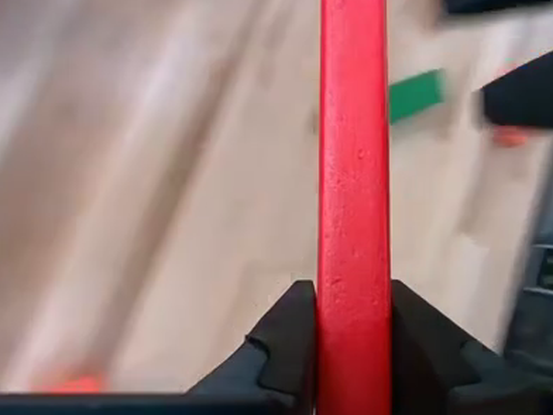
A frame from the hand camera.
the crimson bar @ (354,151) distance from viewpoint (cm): 9.8
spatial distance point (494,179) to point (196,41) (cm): 26.8
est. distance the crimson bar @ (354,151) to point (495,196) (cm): 32.8
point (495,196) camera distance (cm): 37.9
